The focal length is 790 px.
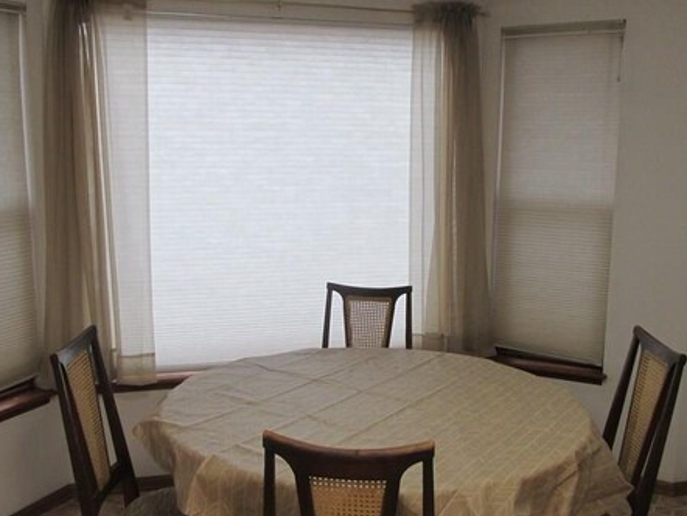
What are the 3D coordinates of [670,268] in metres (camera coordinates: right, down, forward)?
(1.50, 0.05, 3.62)

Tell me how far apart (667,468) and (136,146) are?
287 cm

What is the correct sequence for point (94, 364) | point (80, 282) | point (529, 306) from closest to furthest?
point (94, 364)
point (80, 282)
point (529, 306)

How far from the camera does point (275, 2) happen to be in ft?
12.0

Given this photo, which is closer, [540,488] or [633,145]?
[540,488]

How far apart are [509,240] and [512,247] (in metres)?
0.04

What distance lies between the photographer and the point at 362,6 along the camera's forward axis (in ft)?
12.4

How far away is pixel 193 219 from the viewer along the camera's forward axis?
374 cm

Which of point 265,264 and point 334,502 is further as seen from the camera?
point 265,264

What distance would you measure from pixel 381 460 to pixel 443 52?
8.49 ft

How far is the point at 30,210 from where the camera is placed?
11.3ft

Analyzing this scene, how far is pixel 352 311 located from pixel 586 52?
1.68 m

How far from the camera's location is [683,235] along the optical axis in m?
3.58

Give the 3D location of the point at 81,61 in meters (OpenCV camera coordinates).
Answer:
(-1.12, -0.84, 3.37)

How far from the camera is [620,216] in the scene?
3.76 metres

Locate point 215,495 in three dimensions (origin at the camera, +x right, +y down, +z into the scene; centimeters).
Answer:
(-35, 65, 213)

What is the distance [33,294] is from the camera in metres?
3.49

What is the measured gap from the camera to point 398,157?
3971 millimetres

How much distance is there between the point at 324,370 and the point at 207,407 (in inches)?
21.8

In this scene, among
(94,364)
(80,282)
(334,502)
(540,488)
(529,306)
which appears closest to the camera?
(334,502)

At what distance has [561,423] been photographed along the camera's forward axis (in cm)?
245

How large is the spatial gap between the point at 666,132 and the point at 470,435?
77.8 inches
